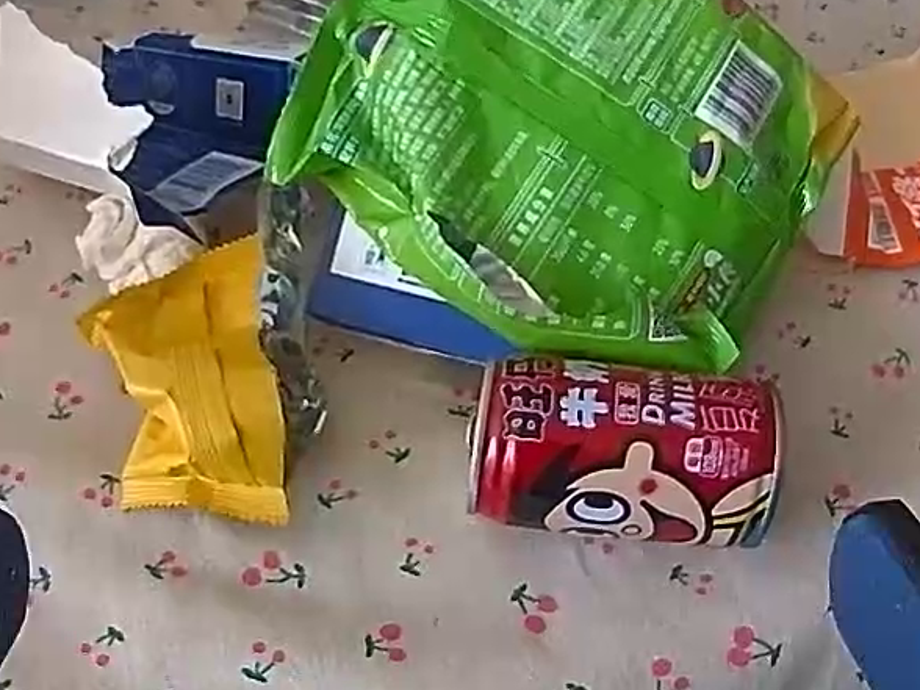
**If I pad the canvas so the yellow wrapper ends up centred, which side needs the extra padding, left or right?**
Left

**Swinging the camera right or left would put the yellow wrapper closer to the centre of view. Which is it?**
Left

